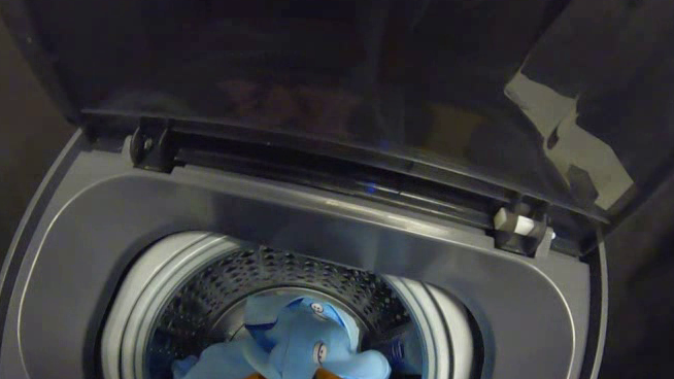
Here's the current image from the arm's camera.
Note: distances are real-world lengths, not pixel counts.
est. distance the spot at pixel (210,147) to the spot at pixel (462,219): 17.4 centimeters
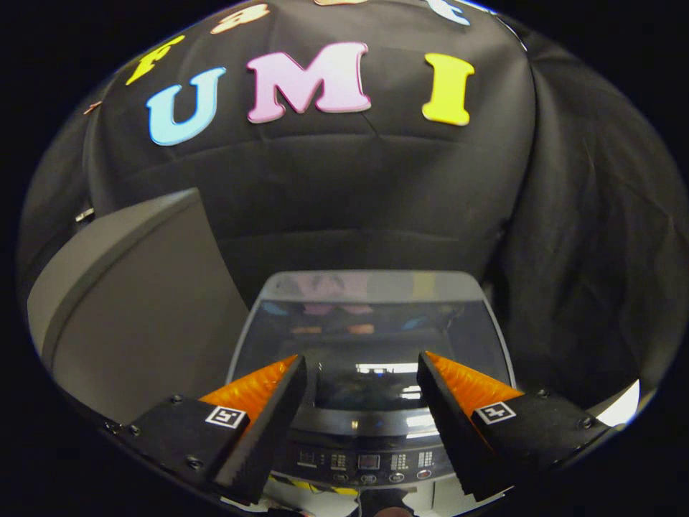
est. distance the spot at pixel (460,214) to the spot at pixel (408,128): 36.9 centimeters
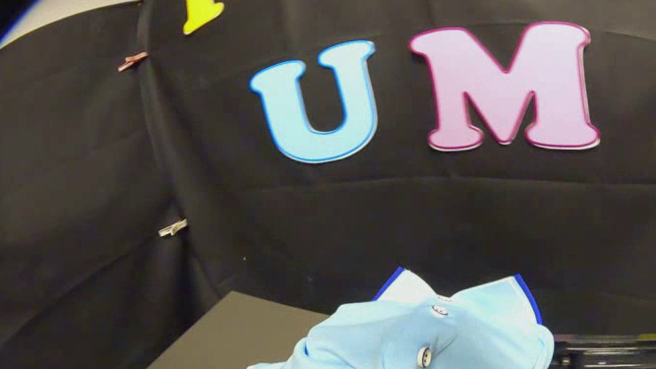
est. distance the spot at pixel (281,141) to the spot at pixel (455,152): 45.1 centimeters
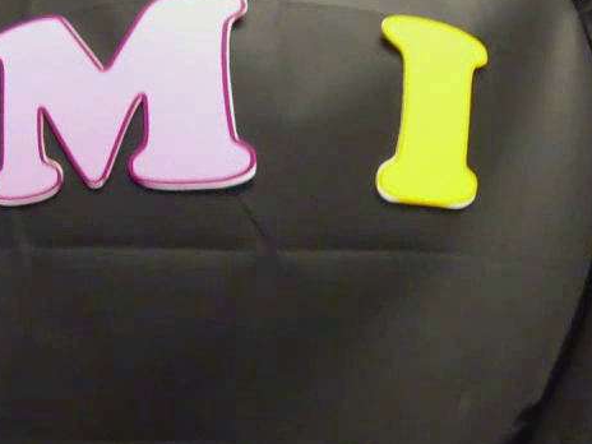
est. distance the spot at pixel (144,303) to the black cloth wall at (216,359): 13.0 centimeters
